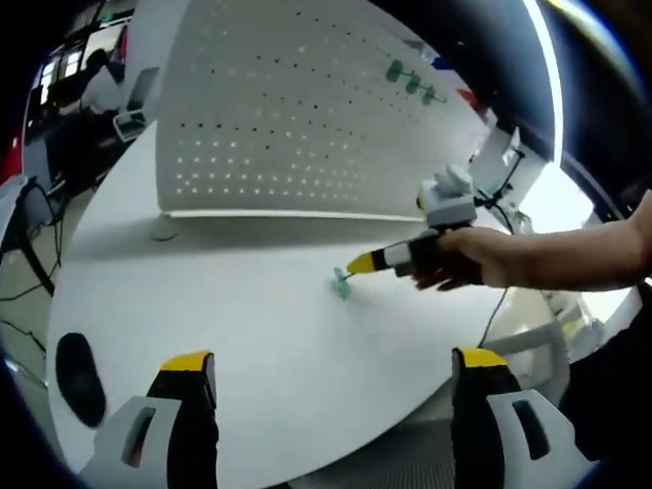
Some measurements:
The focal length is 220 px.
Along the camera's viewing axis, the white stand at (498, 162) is 362 cm out.
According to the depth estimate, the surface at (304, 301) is 28 cm from the camera.
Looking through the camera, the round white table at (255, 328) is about 23 cm away.
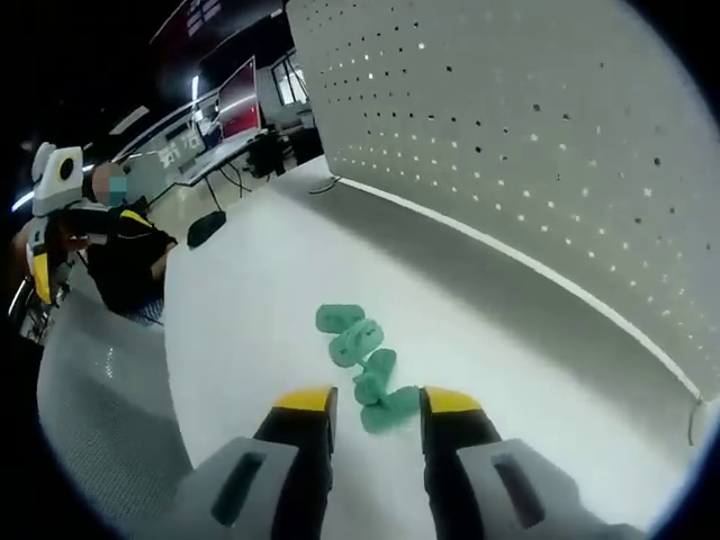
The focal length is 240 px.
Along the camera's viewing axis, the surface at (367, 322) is 19 cm out.
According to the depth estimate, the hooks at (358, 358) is 18 cm from the camera.
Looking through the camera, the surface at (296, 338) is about 20 cm away.
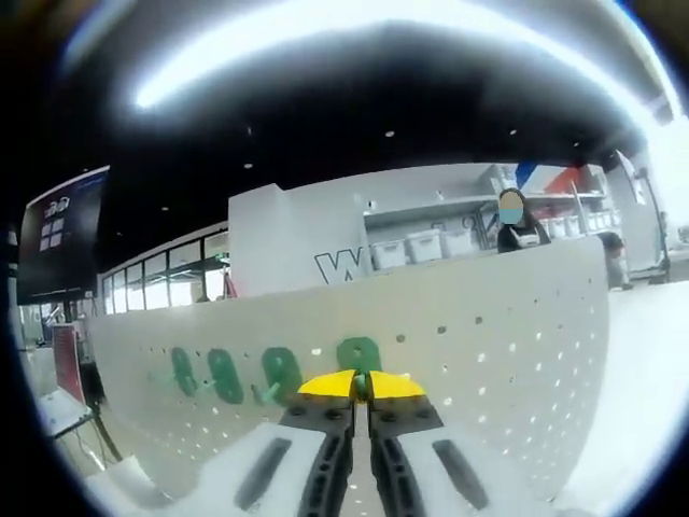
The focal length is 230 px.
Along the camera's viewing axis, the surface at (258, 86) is 129 cm out.
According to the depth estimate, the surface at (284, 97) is 149 cm from the camera.
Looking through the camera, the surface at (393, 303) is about 13 cm away.
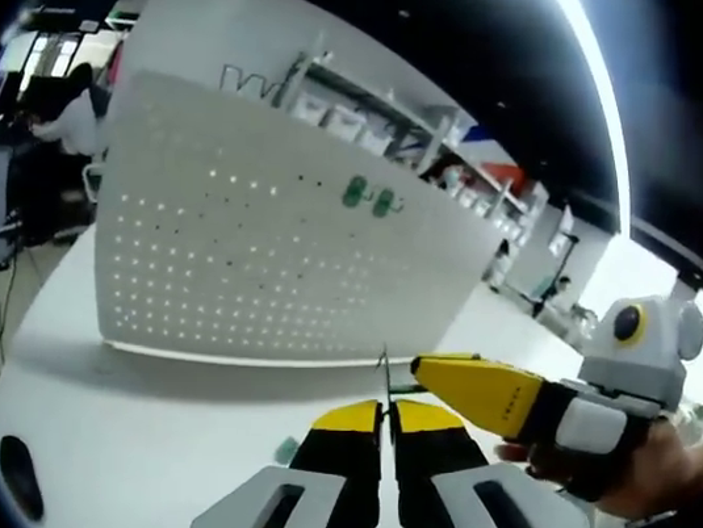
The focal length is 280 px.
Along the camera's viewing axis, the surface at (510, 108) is 269 cm out.
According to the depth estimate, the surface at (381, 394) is 49 cm from the camera.
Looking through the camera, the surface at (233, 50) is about 185 cm away.
